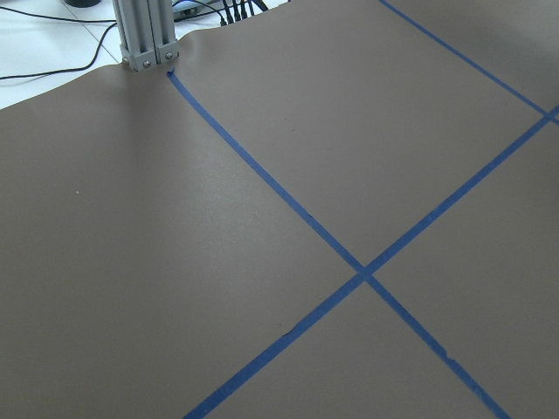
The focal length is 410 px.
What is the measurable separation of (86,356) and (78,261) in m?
0.09

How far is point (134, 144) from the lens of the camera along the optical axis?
45.7 centimetres

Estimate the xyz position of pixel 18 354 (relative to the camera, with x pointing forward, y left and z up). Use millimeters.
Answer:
(326, 211, -116)

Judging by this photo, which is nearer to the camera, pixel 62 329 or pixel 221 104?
pixel 62 329

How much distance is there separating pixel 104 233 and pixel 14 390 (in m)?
0.15

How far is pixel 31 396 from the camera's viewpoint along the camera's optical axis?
312mm

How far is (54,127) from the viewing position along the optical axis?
0.46 metres

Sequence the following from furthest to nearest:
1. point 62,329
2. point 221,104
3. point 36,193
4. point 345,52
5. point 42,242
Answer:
point 345,52 → point 221,104 → point 36,193 → point 42,242 → point 62,329

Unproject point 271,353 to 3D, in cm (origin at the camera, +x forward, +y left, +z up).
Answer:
(35.0, 0.7, -12.3)

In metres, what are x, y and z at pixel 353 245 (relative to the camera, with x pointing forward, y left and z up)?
(0.419, -0.076, -0.036)

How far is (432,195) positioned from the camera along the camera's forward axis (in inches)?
18.46

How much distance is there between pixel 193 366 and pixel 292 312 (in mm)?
97

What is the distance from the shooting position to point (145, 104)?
1.616 ft

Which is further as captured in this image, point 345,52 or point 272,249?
point 345,52

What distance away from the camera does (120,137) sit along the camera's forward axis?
460 millimetres

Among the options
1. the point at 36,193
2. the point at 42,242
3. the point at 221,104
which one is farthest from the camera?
the point at 221,104

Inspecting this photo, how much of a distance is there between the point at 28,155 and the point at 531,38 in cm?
77.1

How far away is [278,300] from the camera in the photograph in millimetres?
377

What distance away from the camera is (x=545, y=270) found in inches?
16.93

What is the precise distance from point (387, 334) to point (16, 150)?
0.43 metres

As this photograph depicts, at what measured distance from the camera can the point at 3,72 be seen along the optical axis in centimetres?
67.3

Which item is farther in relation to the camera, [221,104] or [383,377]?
[221,104]

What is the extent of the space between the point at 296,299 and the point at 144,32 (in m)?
0.36
